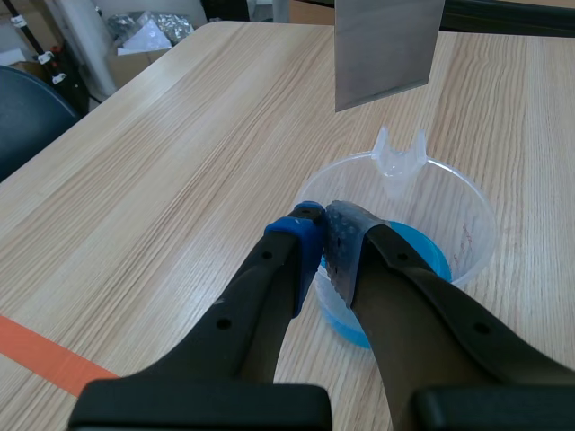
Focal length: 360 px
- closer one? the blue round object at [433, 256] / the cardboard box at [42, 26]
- Going with the blue round object.
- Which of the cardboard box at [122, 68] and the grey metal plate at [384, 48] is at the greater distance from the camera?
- The cardboard box is deeper.
